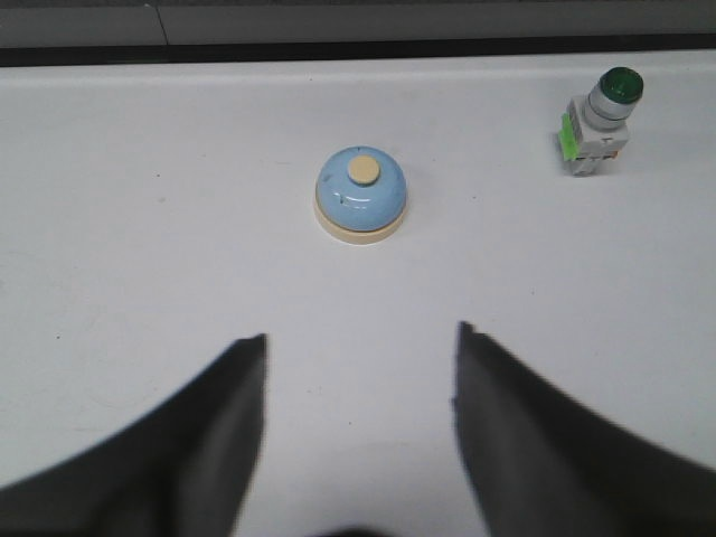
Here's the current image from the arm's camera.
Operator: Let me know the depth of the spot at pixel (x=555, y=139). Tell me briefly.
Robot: Maybe 408 mm.
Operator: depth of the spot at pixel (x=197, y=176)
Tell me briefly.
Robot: I'd estimate 376 mm.
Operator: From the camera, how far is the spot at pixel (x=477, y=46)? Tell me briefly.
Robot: It's roughly 436 mm from the lens.
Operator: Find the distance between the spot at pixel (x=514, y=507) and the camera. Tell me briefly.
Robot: Looks like 87 mm.
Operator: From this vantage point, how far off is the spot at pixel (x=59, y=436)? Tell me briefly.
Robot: Approximately 303 mm.
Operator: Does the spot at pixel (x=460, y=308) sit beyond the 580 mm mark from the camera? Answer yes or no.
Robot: no
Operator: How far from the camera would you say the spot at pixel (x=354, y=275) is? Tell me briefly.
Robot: Depth: 355 mm.
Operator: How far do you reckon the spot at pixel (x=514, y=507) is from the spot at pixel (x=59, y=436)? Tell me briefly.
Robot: Roughly 294 mm.
